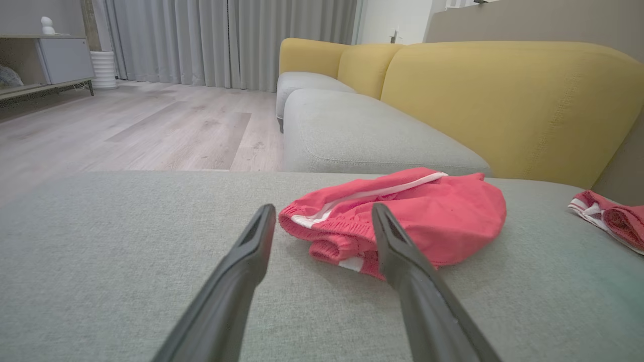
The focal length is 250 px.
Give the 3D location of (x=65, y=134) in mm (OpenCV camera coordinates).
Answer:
(-1460, -328, 1328)

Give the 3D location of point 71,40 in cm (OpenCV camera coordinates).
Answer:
(-199.0, -120.4, 182.2)

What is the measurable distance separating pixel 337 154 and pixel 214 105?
2.133 metres

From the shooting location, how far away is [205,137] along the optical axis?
1.538 metres

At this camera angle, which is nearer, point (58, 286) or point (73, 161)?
point (58, 286)

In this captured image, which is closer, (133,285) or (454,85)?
(133,285)

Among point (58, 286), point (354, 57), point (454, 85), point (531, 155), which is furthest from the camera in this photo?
point (354, 57)

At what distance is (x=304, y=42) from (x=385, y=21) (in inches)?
31.74

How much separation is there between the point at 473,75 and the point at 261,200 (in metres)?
0.899

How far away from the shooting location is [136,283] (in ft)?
0.603

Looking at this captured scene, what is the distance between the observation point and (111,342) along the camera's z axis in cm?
14.7

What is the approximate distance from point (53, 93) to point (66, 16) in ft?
2.393

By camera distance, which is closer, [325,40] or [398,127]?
[398,127]

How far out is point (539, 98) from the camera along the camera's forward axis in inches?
24.20

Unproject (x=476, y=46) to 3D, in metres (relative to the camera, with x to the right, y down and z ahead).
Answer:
(0.570, -0.539, 0.883)

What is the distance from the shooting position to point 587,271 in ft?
0.811

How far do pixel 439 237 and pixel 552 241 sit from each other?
20.7cm

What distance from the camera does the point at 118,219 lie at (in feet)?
0.820

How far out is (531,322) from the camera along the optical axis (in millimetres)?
190

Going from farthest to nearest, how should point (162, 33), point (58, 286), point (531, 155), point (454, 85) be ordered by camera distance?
point (162, 33)
point (454, 85)
point (531, 155)
point (58, 286)

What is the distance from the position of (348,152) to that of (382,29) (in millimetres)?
2275

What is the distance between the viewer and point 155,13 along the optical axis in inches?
108.05

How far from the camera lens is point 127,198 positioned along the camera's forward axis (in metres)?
0.289
